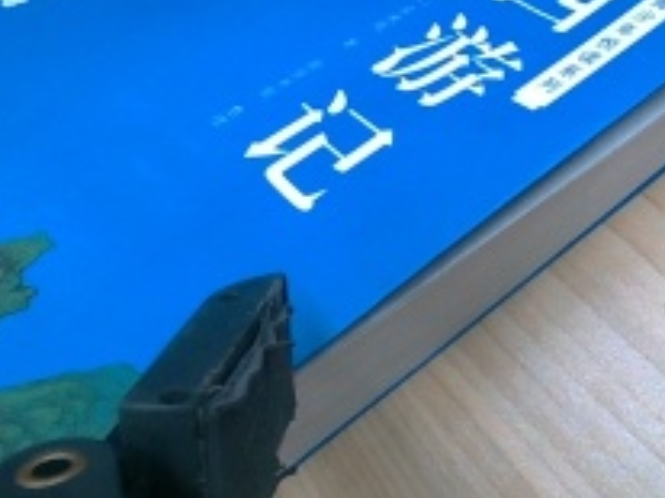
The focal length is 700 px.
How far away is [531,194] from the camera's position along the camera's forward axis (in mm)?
124

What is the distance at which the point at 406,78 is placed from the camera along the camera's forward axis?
140 mm

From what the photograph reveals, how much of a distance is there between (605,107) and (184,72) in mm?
86

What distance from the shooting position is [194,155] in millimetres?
138

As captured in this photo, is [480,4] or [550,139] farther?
[480,4]

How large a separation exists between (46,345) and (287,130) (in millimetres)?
57

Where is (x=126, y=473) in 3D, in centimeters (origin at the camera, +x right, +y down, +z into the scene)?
(-1.9, 2.1, 6.8)

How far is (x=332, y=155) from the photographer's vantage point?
132mm

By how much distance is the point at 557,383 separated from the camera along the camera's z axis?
140 mm

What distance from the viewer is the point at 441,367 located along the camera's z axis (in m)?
0.144

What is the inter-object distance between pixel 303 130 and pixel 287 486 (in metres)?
0.069

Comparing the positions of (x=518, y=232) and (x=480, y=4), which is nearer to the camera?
(x=518, y=232)

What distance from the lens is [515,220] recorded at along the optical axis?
0.399 feet

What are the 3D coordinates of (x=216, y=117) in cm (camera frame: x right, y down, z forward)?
(-2.2, -2.6, 14.3)

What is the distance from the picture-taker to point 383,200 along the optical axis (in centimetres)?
12.4

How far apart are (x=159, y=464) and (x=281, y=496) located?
0.073 meters

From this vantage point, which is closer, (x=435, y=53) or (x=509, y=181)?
(x=509, y=181)

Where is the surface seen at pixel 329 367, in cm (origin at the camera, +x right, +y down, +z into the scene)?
(0.0, 2.0, 11.6)

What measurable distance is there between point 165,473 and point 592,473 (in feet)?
0.306

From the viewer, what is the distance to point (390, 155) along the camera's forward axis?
0.425 ft

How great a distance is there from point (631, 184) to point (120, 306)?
111 mm
